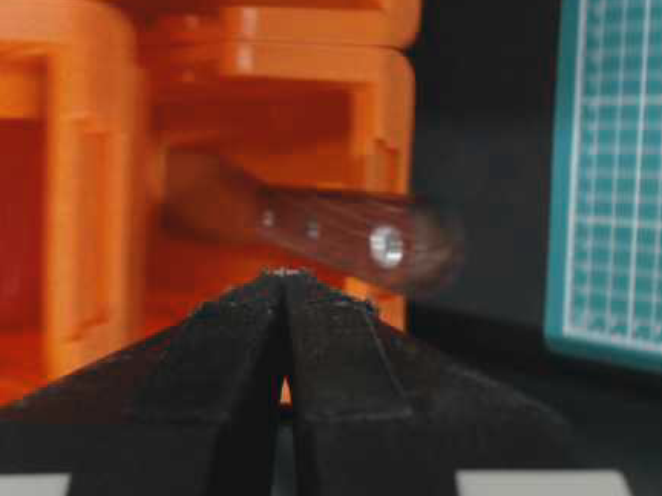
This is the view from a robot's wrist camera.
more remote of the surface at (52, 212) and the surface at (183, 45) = surface at (183, 45)
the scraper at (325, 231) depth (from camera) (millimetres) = 283
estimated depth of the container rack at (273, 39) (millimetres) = 279
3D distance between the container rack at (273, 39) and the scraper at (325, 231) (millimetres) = 57
